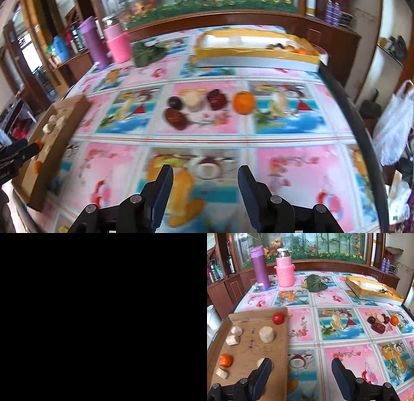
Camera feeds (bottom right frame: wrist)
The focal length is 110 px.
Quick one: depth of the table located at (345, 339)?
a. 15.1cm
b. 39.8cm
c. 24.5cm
c
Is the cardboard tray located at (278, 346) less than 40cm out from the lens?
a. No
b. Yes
b
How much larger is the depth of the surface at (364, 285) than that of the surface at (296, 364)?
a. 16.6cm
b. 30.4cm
b
